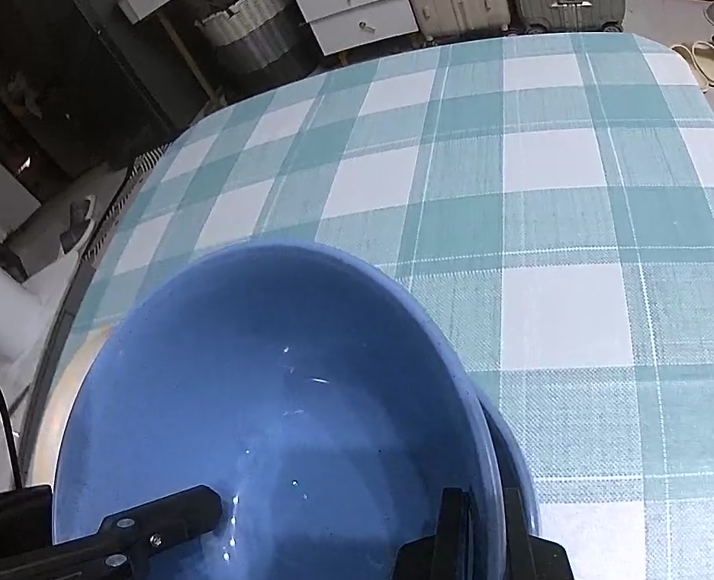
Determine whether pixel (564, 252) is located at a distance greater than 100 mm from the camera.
Yes.
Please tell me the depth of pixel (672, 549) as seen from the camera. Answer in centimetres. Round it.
16 cm.
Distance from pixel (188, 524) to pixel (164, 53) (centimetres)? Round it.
202 cm.
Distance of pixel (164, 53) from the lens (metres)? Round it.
1.67 m.
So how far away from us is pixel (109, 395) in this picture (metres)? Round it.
0.17 m.
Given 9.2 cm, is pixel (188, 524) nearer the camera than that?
No.
